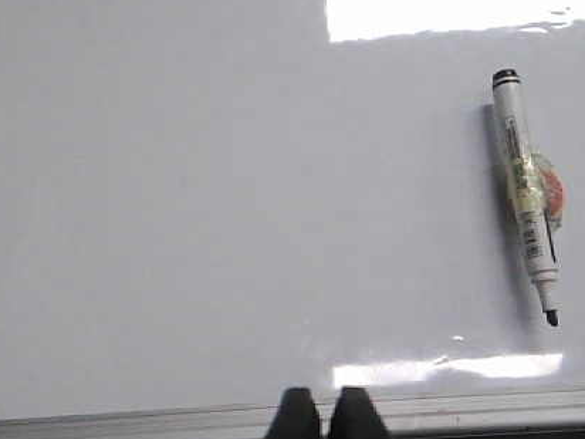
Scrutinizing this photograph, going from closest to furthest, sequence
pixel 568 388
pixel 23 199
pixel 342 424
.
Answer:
pixel 342 424, pixel 568 388, pixel 23 199

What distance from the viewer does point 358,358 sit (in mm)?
348

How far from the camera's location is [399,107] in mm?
389

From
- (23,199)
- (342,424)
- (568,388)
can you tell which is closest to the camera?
(342,424)

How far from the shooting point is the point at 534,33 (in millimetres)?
403

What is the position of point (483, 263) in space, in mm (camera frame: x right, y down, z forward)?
(100, 23, 362)

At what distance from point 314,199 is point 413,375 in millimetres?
105

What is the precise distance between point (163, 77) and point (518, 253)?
0.707 ft

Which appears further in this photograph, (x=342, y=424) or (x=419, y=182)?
(x=419, y=182)

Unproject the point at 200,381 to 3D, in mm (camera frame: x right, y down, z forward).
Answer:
(-45, 80, 345)

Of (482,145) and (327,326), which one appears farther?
(482,145)

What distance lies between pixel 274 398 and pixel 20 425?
0.395 feet

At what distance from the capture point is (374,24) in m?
0.405

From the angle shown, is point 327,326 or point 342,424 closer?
point 342,424

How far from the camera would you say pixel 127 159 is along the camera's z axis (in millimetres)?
380

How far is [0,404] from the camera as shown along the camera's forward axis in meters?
0.342

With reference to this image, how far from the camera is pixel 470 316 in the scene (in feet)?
1.161

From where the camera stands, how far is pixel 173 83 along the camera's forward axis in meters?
0.394

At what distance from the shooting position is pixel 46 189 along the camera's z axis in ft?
1.229

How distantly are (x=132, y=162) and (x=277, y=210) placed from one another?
0.082m

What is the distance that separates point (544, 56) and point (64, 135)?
0.270 metres

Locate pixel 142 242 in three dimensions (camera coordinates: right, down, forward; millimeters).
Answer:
(-77, 12, 366)

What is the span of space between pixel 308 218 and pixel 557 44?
17.7cm
